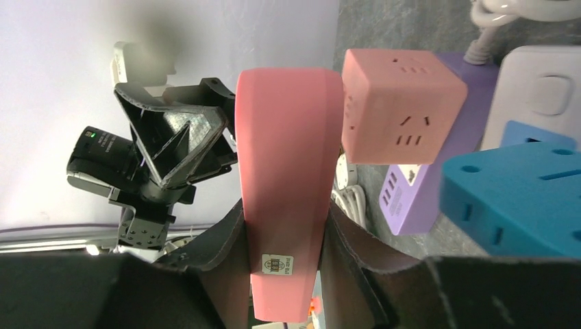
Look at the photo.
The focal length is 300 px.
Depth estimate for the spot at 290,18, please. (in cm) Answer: approx. 57.8 cm
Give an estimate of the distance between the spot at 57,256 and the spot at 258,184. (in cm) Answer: approx. 6.3 cm
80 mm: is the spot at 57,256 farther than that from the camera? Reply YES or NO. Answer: NO
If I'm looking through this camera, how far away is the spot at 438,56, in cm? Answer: approx. 19.5 cm
